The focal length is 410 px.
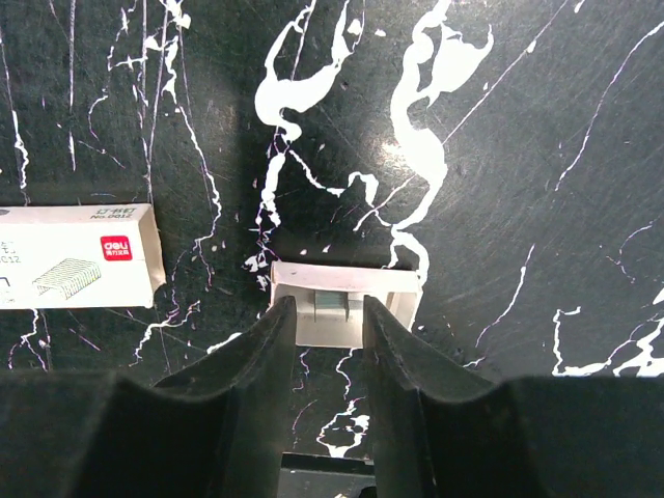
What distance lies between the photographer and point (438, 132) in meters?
0.127

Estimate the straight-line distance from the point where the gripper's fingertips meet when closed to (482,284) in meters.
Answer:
0.063

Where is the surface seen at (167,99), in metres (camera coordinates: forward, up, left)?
(0.117, 0.045, 0.048)

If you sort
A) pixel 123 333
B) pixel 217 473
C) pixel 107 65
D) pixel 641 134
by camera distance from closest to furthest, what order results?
1. pixel 217 473
2. pixel 107 65
3. pixel 641 134
4. pixel 123 333

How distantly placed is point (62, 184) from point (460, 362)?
172 millimetres

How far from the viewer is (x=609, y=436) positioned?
3.1 centimetres

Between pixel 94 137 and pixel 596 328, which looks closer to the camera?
pixel 94 137

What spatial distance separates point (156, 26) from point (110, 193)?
0.177ft

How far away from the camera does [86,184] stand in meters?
0.129

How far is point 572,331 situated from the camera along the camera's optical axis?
0.180 m

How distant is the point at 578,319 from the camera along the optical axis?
17.6 cm

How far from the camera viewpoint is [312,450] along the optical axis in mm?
219

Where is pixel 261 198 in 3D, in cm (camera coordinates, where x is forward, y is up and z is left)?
(13.6, 1.8, 2.4)

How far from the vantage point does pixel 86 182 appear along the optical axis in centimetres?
12.9

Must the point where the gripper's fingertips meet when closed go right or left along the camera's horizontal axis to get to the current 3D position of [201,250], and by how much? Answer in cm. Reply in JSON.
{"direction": "left", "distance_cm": 4.5}

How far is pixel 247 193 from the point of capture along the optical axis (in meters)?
0.135

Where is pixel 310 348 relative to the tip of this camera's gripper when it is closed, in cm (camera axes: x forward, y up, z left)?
(2.6, -2.1, 0.8)

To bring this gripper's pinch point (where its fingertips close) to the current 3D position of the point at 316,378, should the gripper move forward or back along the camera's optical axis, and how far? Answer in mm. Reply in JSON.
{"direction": "forward", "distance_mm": 38}

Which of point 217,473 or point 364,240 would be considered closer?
point 217,473

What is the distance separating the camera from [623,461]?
0.030m

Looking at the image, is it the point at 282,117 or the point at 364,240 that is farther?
the point at 364,240

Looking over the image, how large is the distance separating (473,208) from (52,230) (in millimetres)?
136

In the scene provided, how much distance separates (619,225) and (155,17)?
169 millimetres

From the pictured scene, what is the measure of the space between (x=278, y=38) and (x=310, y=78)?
0.044 ft

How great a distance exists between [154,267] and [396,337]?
84mm

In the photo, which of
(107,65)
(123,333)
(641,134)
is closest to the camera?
(107,65)

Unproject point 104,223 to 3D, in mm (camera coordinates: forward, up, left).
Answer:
(122, 9, 69)
